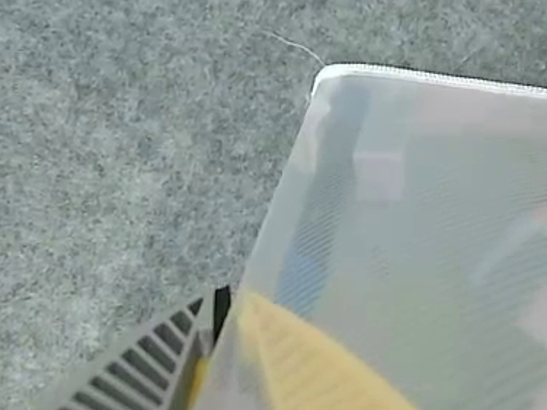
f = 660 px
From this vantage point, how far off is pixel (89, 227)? Roughly 9.8 in.
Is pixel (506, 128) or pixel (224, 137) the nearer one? The nearer one is pixel (506, 128).
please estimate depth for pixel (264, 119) Its depth is about 9.7 in.
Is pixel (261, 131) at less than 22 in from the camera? yes
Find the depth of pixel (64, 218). Close to 9.8 in.
